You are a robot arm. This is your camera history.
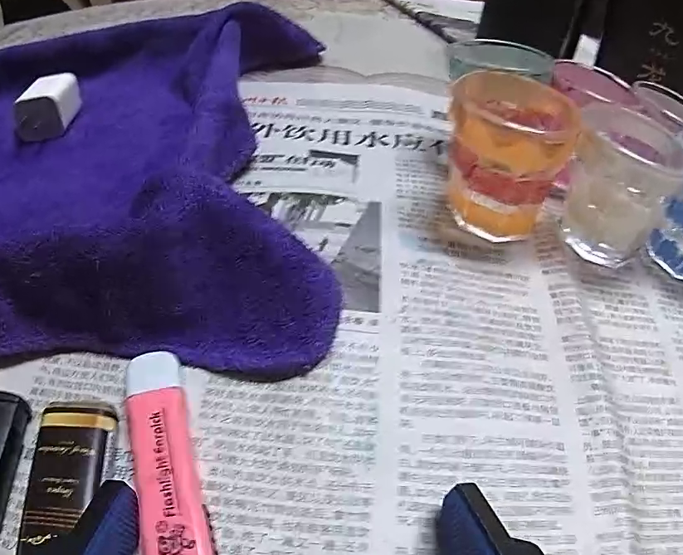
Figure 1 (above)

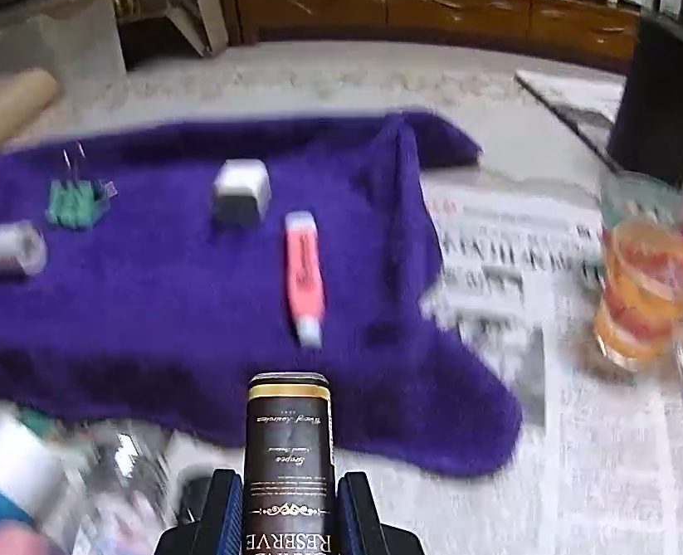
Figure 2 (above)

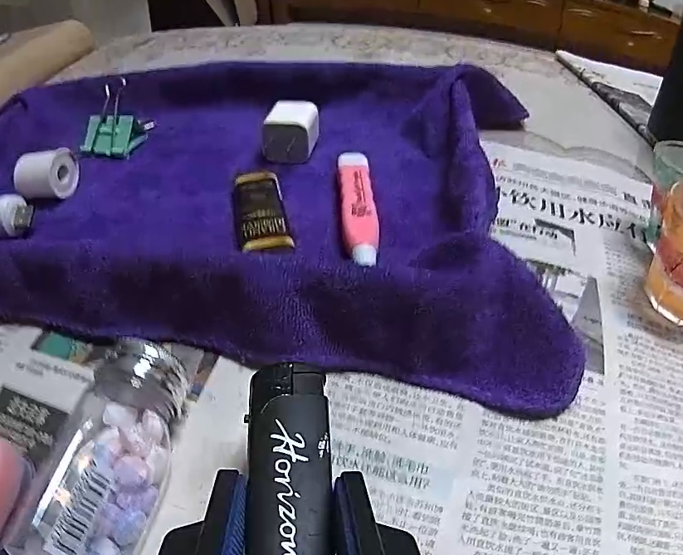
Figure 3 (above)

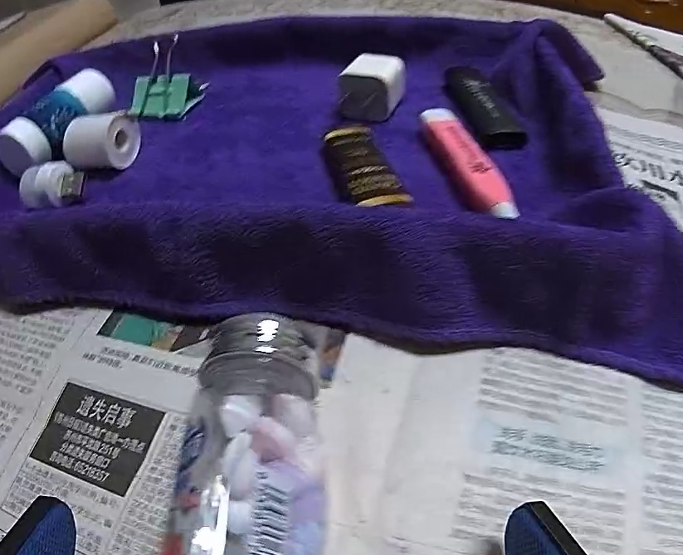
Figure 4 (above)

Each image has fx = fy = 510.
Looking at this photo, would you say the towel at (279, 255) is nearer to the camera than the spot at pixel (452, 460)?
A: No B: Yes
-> A
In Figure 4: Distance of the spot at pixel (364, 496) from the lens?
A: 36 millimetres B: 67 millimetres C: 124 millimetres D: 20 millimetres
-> C
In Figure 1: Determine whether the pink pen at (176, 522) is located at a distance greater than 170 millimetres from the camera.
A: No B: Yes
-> A
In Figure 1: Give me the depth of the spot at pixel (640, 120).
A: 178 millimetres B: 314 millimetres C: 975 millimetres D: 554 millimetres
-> A
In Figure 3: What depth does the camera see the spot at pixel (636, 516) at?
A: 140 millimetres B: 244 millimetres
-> A
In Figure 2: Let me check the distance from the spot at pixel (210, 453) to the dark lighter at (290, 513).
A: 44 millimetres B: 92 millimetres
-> B
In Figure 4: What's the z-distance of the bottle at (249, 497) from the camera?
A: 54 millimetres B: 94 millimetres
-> B
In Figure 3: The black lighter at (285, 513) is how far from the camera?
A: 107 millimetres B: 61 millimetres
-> A
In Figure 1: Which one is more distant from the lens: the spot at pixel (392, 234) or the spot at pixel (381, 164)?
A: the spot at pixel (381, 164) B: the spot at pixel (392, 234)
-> A
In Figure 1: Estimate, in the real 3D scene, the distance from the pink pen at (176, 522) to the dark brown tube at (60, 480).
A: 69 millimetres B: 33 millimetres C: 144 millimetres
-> B
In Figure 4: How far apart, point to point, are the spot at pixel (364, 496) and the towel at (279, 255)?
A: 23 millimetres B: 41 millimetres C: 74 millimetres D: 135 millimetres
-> C
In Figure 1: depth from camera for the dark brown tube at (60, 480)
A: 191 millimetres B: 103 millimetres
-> B
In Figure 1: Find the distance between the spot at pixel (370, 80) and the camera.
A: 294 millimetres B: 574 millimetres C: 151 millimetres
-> A
